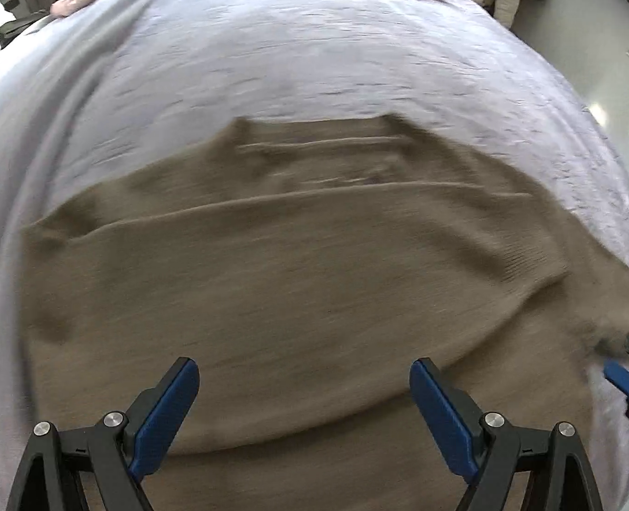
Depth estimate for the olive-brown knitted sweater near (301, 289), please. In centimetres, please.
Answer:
14.9 cm.
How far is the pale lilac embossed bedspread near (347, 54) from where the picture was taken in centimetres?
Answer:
24.2 cm.
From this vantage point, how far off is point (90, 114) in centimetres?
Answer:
19.5 cm.
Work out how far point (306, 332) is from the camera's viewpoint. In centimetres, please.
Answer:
14.0 cm.
